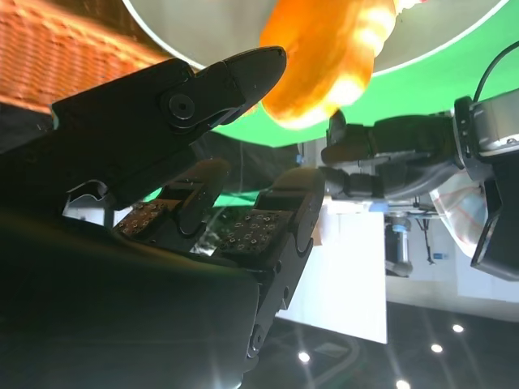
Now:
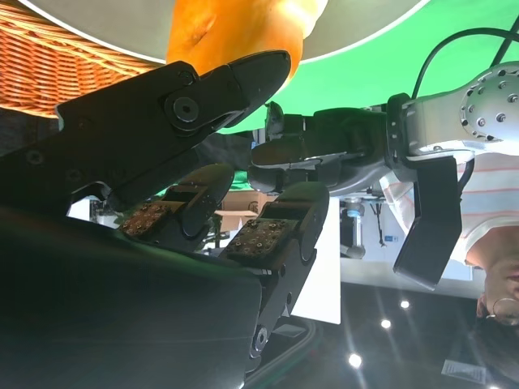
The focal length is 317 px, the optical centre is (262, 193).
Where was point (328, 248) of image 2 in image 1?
[372, 263]
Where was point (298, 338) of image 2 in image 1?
[341, 358]
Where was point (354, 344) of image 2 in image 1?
[402, 368]
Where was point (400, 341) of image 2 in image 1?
[454, 368]
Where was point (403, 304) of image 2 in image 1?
[456, 328]
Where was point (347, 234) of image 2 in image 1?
[392, 250]
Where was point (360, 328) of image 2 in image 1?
[408, 351]
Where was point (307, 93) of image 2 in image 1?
[357, 108]
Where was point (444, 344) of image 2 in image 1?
[508, 375]
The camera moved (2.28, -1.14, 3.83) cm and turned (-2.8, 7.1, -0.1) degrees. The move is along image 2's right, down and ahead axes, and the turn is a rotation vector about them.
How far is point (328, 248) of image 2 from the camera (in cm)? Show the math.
Match in image 1: (372, 263)
Lens distortion: small
With the camera's turn undone = (372, 263) rotated by (2.8, -7.1, 0.1) degrees = (329, 245)
Disparity in y = 245 - 248 = -3 px, too small to triangulate
Estimated depth ≈ 227.3 cm
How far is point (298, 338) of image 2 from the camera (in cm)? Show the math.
Match in image 1: (341, 358)
Lens distortion: small
With the camera's turn undone = (341, 358) rotated by (2.8, -7.1, 0.1) degrees = (299, 335)
Disparity in y = 335 - 338 = -3 px, too small to triangulate
Estimated depth ≈ 374.2 cm
